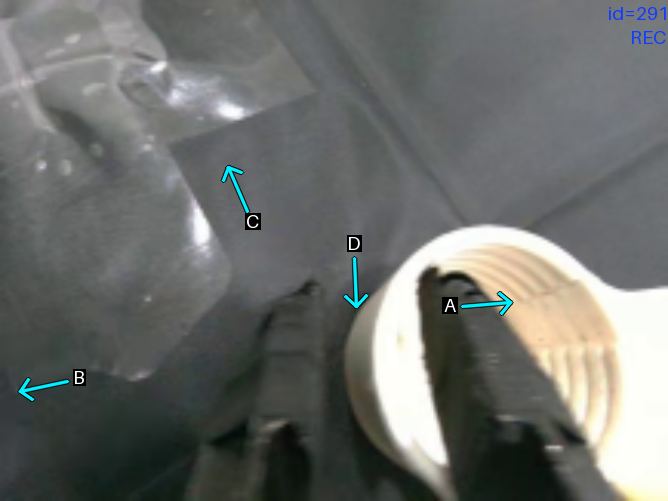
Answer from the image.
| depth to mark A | 6.2 inches |
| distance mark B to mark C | 3.6 inches |
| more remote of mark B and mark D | Mark D |
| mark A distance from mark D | 2.3 inches |
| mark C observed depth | 6.1 inches |
